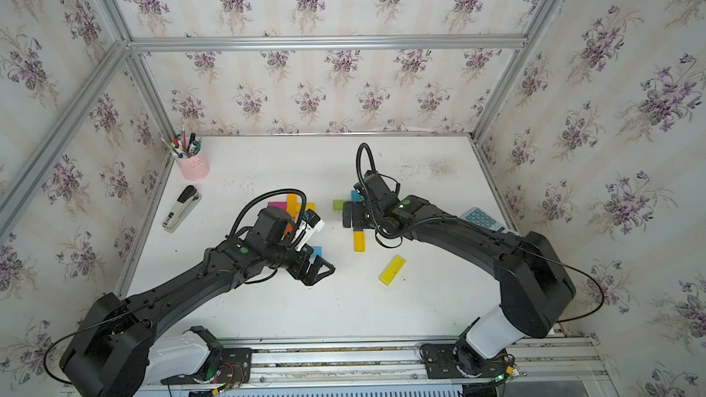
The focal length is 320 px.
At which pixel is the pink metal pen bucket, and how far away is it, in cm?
(196, 168), 104.6 cm
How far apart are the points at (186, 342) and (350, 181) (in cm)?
67.8
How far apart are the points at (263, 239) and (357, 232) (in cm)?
40.0
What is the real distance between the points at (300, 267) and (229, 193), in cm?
47.7
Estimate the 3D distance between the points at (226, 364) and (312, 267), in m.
0.311
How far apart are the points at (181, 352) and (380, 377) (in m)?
0.453
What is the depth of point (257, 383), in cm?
73.3
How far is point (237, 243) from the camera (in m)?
0.621
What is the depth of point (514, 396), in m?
0.714
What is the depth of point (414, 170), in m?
1.138
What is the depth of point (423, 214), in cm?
60.4
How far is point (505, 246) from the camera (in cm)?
48.2
